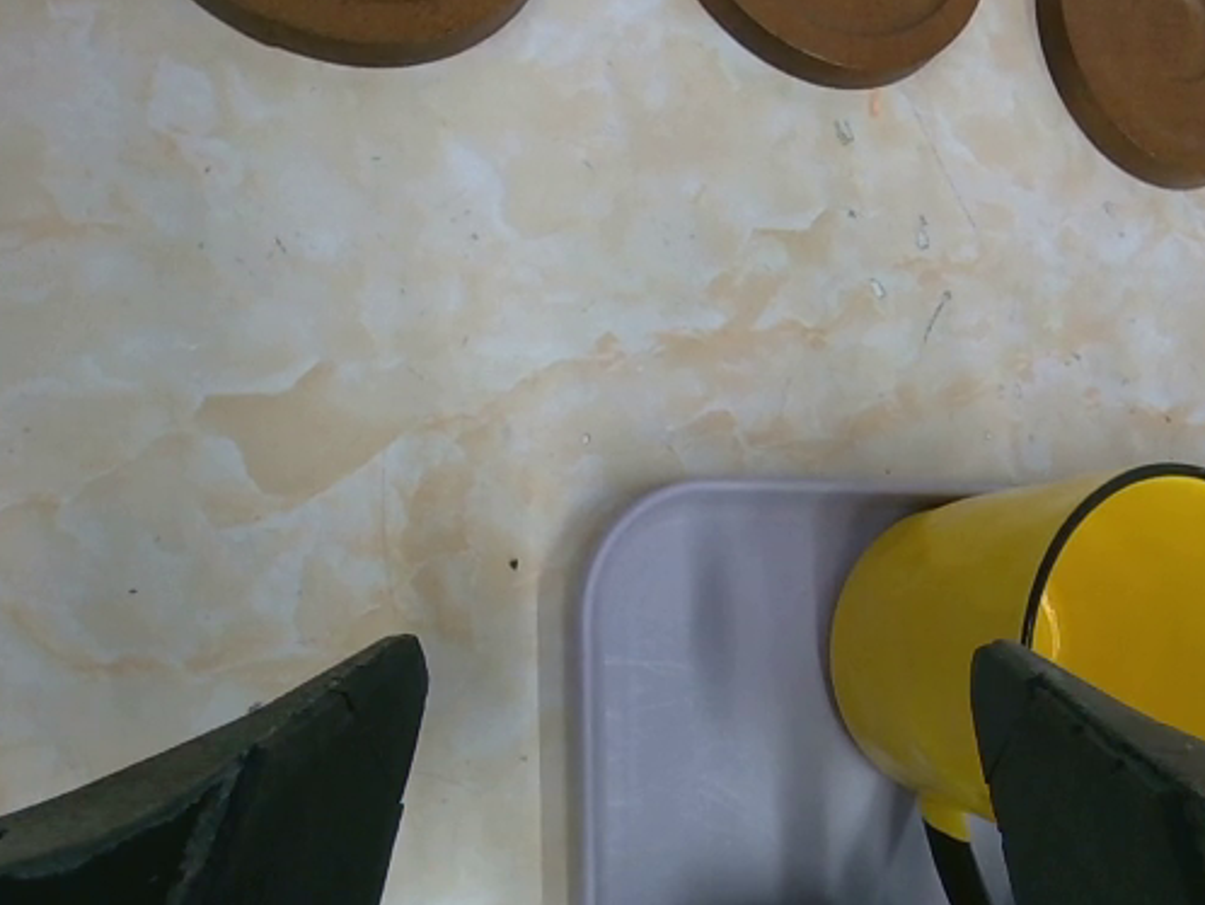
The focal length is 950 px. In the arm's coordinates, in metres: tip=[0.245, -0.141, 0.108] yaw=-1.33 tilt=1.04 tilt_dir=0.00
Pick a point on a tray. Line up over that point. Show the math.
Tray: pixel (746, 833)
Going straight down, the gripper lands at: (562, 664)
Error right in the image ≈ 0.051 m
Error up in the image ≈ -0.044 m
Image right, in the arm's axes = (cos(yaw), sin(yaw)) = (cos(-1.33), sin(-1.33)) = (0.238, -0.971)
Image up, in the arm's axes = (-sin(yaw), cos(yaw)) = (0.971, 0.238)
Move = error right × image right + error up × image up = 0.051 × (0.238, -0.971) + (-0.044) × (0.971, 0.238) = (-0.031, -0.060) m
Target = tip + move = (0.245, -0.141) + (-0.031, -0.060) = (0.214, -0.201) m
Distance to move = √((-0.031)² + (-0.060)²) = 0.068 m
Lined up before the move (within 0.02 m)? 0.068 ≥ 0.02, so no
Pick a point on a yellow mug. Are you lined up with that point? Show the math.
Yellow mug: pixel (1150, 579)
Going straight down, the gripper lands at: (562, 664)
Error right in the image ≈ 0.144 m
Error up in the image ≈ 0.021 m
Image right, in the arm's axes = (cos(yaw), sin(yaw)) = (cos(-1.33), sin(-1.33)) = (0.238, -0.971)
Image up, in the arm's axes = (-sin(yaw), cos(yaw)) = (0.971, 0.238)
Move = error right × image right + error up × image up = 0.144 × (0.238, -0.971) + 0.021 × (0.971, 0.238) = (0.055, -0.135) m
Target = tip + move = (0.245, -0.141) + (0.055, -0.135) = (0.300, -0.276) m
Distance to move = √(0.055² + (-0.135)²) = 0.146 m
Lined up (within 0.02 m)? 0.146 ≥ 0.02, so no
